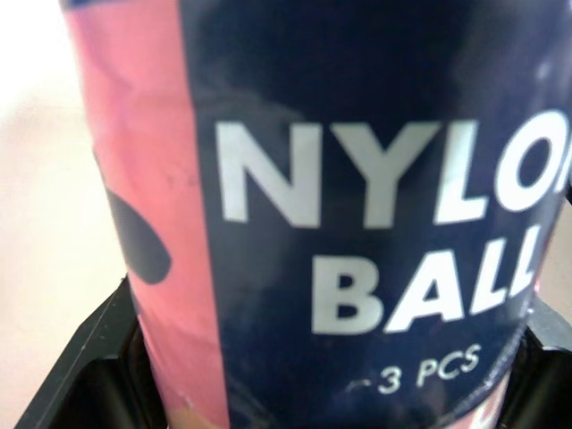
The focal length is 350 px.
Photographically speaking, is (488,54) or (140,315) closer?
(488,54)

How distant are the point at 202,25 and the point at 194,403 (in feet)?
0.18

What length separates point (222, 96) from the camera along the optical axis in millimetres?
39

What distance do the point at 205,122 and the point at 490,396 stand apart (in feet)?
0.20

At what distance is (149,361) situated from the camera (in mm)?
62

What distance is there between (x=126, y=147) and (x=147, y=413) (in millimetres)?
49

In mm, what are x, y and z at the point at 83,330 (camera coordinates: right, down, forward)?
(-37, 21, 63)

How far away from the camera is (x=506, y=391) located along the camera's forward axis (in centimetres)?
6.2

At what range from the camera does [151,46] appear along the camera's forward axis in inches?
1.52

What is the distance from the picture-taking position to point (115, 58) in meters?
0.04

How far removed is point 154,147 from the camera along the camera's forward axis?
0.04 m

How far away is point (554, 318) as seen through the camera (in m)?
0.06

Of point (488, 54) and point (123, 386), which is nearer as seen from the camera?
point (488, 54)

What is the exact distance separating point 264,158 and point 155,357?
0.130 feet

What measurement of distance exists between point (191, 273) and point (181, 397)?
0.077 ft

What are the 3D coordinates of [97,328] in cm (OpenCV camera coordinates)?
(-3.4, 2.0, 6.2)

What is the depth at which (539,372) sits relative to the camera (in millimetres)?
59

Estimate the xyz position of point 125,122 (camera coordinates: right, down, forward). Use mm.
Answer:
(-20, -11, 44)

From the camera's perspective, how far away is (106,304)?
2.67 inches
